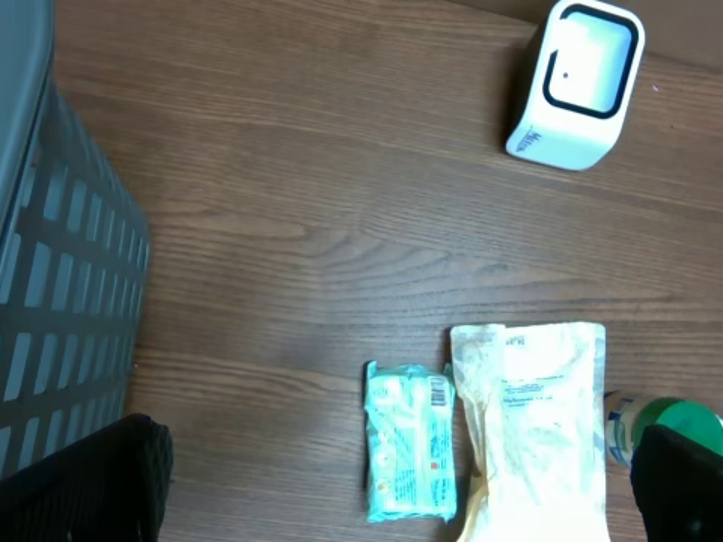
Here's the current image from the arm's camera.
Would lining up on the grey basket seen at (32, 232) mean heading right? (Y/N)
N

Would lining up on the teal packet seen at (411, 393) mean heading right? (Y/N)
Y

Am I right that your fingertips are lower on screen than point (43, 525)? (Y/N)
N

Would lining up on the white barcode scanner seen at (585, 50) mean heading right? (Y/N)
Y

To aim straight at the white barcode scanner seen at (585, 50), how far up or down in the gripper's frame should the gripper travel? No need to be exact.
Up by 0.06 m

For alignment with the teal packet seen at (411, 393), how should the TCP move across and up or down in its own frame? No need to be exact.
Right by 0.01 m, down by 0.19 m

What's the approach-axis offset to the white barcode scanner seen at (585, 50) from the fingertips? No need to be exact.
0.39 m

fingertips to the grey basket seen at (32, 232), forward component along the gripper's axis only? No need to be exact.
0.10 m

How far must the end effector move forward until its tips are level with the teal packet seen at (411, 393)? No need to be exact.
0.25 m

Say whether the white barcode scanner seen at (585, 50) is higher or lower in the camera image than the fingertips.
Higher

